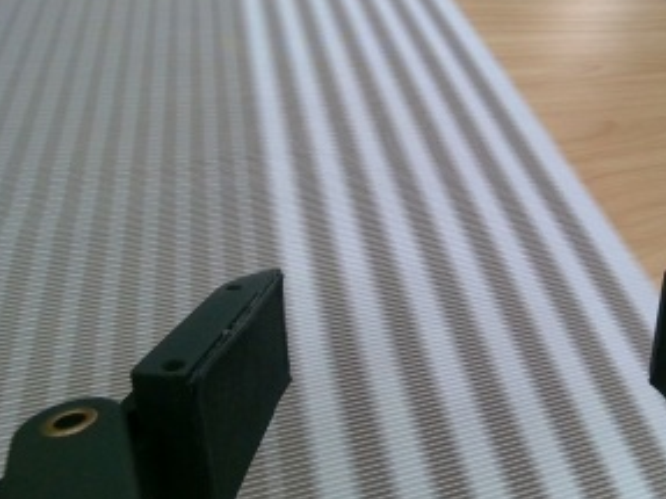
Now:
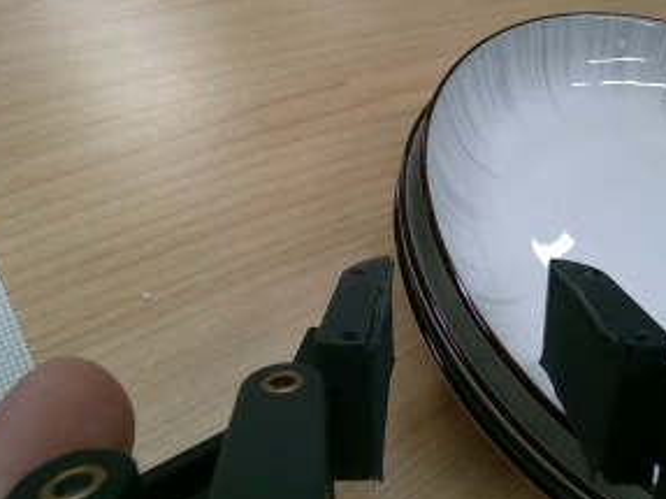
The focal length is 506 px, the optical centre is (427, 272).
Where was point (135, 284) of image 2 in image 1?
out of view
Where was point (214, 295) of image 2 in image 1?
out of view
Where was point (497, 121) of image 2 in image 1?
out of view
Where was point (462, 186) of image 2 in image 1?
out of view
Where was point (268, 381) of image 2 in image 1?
on the gripper
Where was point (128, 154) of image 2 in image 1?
out of view
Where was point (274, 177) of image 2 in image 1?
out of view
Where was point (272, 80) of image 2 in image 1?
out of view
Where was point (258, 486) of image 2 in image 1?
on the gripper
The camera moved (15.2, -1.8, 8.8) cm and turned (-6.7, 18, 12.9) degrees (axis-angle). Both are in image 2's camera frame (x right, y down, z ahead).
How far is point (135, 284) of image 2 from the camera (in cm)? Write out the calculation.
Same point in image 1: out of view, so can't triangulate
Estimated depth ≈ 14.4 cm
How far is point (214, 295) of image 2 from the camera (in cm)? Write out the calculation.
Same point in image 1: out of view, so can't triangulate
Estimated depth ≈ 14.8 cm
